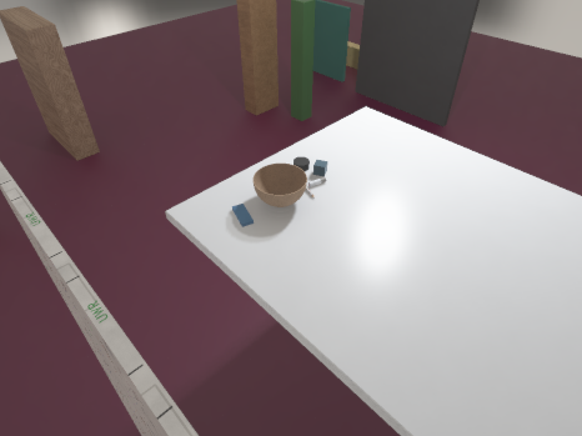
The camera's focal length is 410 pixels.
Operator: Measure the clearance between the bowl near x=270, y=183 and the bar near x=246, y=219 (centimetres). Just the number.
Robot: 4.3
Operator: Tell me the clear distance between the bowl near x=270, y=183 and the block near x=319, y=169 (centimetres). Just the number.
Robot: 7.9
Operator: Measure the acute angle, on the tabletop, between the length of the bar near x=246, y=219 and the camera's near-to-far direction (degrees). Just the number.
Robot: 26
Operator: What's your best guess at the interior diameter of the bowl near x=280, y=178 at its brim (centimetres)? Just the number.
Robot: 13.2
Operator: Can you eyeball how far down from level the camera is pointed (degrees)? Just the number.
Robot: 42
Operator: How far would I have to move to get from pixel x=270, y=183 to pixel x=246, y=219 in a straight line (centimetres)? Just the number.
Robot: 13.9
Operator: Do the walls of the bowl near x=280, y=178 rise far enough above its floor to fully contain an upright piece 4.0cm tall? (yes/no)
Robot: yes
